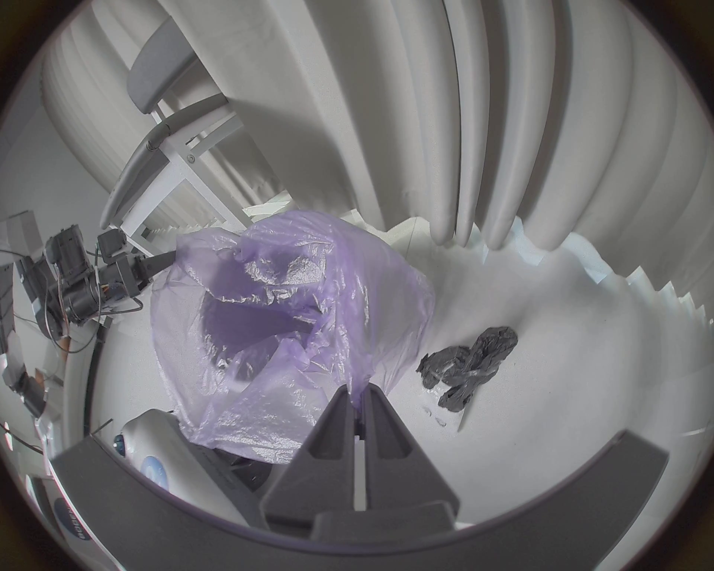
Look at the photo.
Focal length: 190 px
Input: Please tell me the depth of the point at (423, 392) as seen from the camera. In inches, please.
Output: 10.7 in
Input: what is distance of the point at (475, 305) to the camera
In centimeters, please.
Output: 34.9 cm
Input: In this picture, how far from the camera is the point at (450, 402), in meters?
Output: 0.179 m
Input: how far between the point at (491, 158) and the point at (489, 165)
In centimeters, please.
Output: 1.5 cm
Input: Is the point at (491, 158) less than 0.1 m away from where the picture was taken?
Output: no
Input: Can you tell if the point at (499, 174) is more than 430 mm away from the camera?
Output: no
